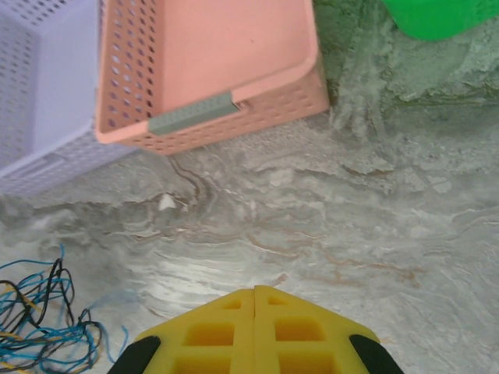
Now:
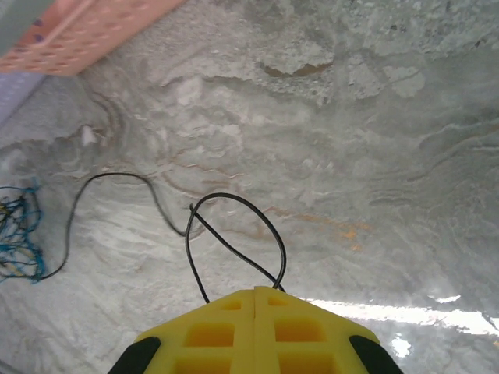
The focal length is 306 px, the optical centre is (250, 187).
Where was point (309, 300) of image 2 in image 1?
[380, 329]
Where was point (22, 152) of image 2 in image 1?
[72, 212]
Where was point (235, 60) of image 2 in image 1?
[322, 161]
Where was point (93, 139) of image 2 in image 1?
[173, 205]
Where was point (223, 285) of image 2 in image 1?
hidden
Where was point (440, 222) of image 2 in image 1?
[471, 265]
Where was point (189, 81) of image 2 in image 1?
[282, 170]
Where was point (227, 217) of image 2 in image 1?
[308, 268]
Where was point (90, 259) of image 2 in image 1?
[138, 314]
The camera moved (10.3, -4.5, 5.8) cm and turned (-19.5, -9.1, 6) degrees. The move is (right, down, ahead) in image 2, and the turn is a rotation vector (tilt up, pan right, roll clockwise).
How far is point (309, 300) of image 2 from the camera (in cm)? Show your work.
In image 1: (380, 329)
Lens distortion: small
With the camera's turn undone = (380, 329) rotated by (19.5, 9.1, -6) degrees = (437, 206)
Parallax in x = 437 - 309 = 128 px
Pixels from centre = 437 - 250 = 187 px
Depth = (focal length * move right - pixels from centre * move ahead) / parallax = (306 * 10.3 - 187 * 5.8) / 128 = (3151.8 - 1084.6) / 128 = 2067.2 / 128 = 16.1 cm
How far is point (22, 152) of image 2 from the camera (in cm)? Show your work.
In image 1: (72, 212)
Lens distortion: small
With the camera's turn undone = (72, 212) rotated by (19.5, 9.1, -6) degrees = (127, 123)
Parallax in x = 127 - 22 = 105 px
Pixels from centre = 127 - 250 = -123 px
Depth = (focal length * move right - pixels from centre * move ahead) / parallax = (306 * 10.3 - (-123) * 5.8) / 105 = (3151.8 - (-713.4)) / 105 = 3865.2 / 105 = 36.8 cm
